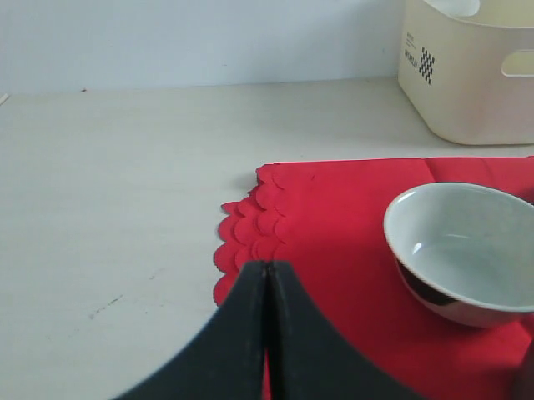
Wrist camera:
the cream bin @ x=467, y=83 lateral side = right
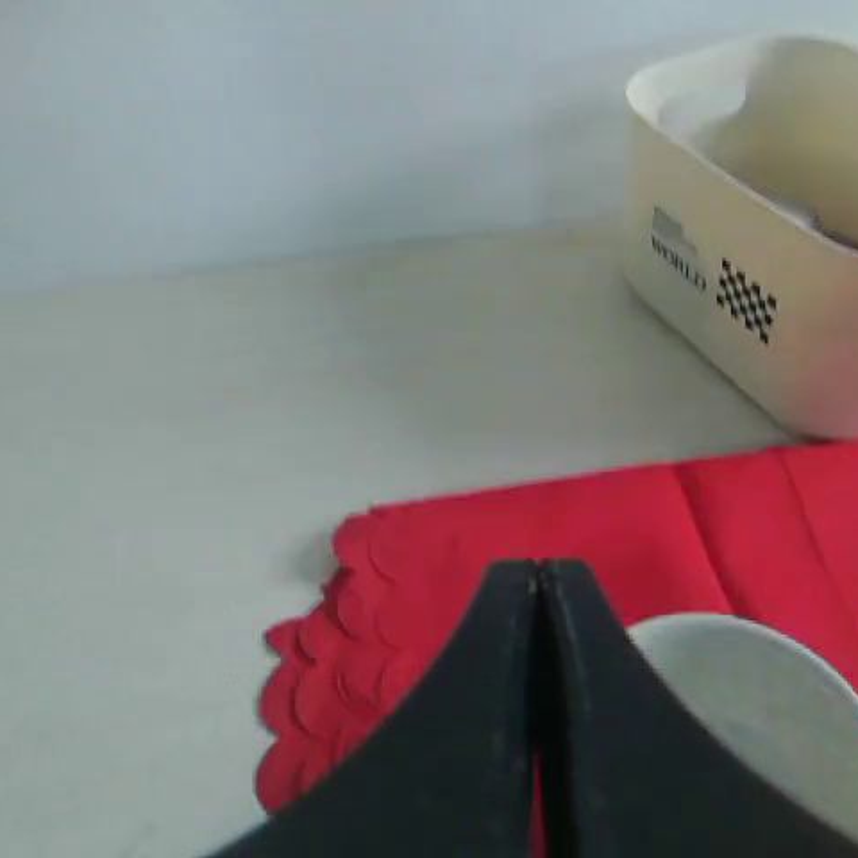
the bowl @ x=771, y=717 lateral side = right
